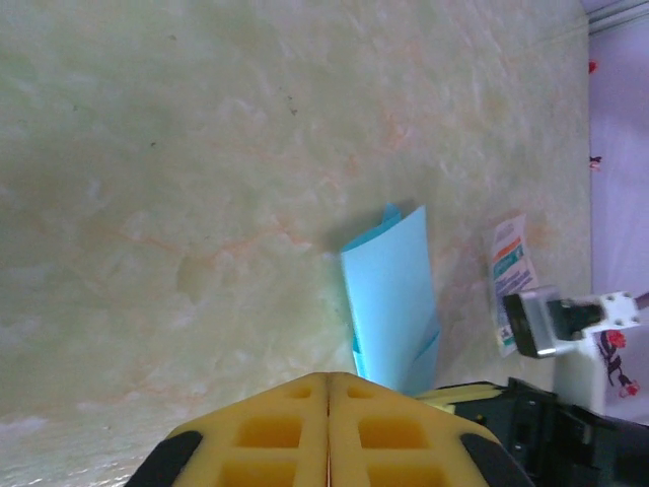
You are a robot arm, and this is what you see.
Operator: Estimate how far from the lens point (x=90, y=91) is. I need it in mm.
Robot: Estimated at 145 mm.
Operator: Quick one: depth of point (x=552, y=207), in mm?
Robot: 502 mm, roughly.
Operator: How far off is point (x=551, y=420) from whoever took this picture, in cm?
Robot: 21.8 cm, roughly.
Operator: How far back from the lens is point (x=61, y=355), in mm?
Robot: Close to 136 mm.
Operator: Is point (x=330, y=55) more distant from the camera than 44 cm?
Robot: No.
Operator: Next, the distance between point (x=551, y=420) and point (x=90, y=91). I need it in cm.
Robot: About 27.1 cm, straight-line.
